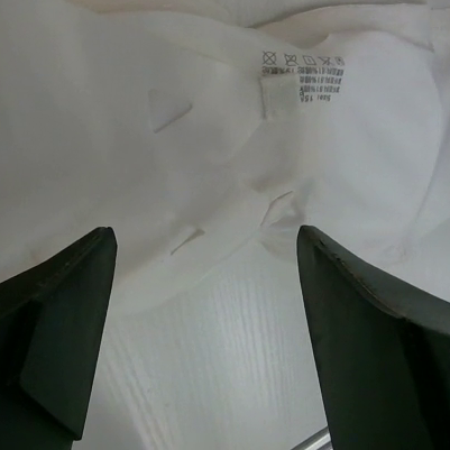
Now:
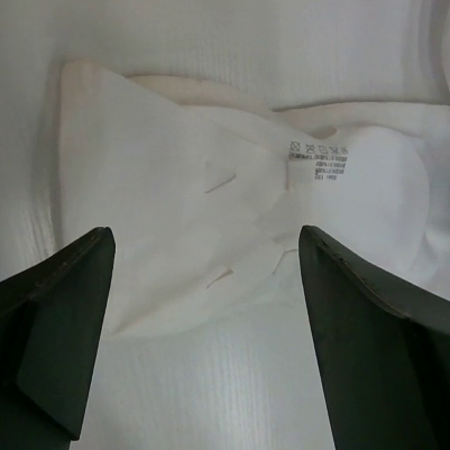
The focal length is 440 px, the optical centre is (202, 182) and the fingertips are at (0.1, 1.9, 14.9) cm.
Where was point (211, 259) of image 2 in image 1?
[173, 218]
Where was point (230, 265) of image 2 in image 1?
[199, 223]
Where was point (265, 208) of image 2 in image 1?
[238, 145]
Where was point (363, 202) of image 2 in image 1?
[363, 131]
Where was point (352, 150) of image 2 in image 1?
[350, 61]
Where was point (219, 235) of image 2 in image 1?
[176, 187]
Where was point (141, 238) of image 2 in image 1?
[72, 198]
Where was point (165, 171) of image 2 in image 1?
[93, 108]
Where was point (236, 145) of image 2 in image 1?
[188, 65]
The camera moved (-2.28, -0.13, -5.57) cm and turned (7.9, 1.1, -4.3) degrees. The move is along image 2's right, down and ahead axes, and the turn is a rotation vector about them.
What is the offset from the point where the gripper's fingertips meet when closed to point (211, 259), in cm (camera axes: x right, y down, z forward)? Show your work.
In image 1: (173, 218)
Lens distortion: small
With the camera's turn undone = (173, 218) rotated by (-7.9, -1.1, 4.3) degrees = (159, 278)
Parallax in x = 159 - 211 = -52 px
Pixels from centre = 159 - 202 = -43 px
Depth = (focal length · move right - pixels from centre · move ahead) / parallax = (440 · (-2.28) - (-43) · (-5.57)) / (-52) = (-1003.2 - 239.51) / (-52) = -1242.71 / (-52) = 23.9 cm
Right of the camera = (x - centre x) · depth / focal length = (211 - 202) · 23.9 / 440 = 0.5 cm
Down from the camera = (y - centre y) · depth / focal length = (259 - 182) · 23.9 / 440 = 4.2 cm
From the fingertips = (right, down, depth) - fingertips = (0.5, 4.2, 23.9) - (0.1, 1.9, 14.9) = (0.4, 2.3, 9.0) cm
Between the fingers? no
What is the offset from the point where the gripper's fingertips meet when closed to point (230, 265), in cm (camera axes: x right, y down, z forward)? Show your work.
In image 1: (199, 223)
Lens distortion: small
With the camera's turn undone = (199, 223) rotated by (-7.9, -1.1, 4.3) degrees = (185, 285)
Parallax in x = 185 - 230 = -45 px
Pixels from centre = 185 - 202 = -17 px
Depth = (focal length · move right - pixels from centre · move ahead) / parallax = (440 · (-2.28) - (-17) · (-5.57)) / (-45) = (-1003.2 - 94.69) / (-45) = -1097.89 / (-45) = 24.4 cm
Right of the camera = (x - centre x) · depth / focal length = (230 - 202) · 24.4 / 440 = 1.6 cm
Down from the camera = (y - centre y) · depth / focal length = (265 - 182) · 24.4 / 440 = 4.6 cm
From the fingertips = (right, down, depth) - fingertips = (1.6, 4.6, 24.4) - (0.1, 1.9, 14.9) = (1.5, 2.7, 9.5) cm
Between the fingers? no
